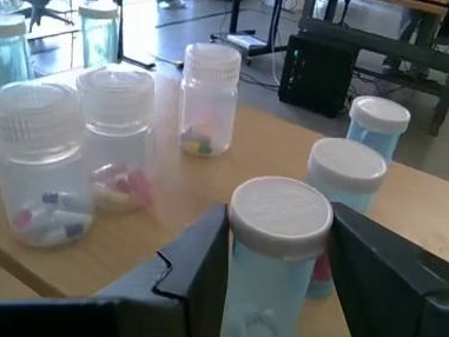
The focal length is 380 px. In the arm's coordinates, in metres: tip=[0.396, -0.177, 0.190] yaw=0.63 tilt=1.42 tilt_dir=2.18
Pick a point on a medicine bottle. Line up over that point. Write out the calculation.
Medicine bottle: pixel (272, 249)
Where the gripper would land: (283, 217)
Gap right in the picture ≈ -0.005 m
Gap up in the picture ≈ -0.016 m
Picture right, in the arm's axes = (cos(yaw), sin(yaw)) = (cos(0.63), sin(0.63)) = (0.808, 0.589)
Picture up, in the arm's axes = (-sin(yaw), cos(yaw)) = (-0.589, 0.808)
Move = gap right * picture right + gap up * picture up = -0.005 * (0.808, 0.589) + (-0.016) * (-0.589, 0.808) = (0.005, -0.016) m
Target = tip + move = (0.396, -0.177) + (0.005, -0.016) = (0.401, -0.193) m
Distance to move = sqrt(0.005^2 + (-0.016)^2) = 0.017 m
Already lined up (within 0.02 m)? 0.017 < 0.02, so yes
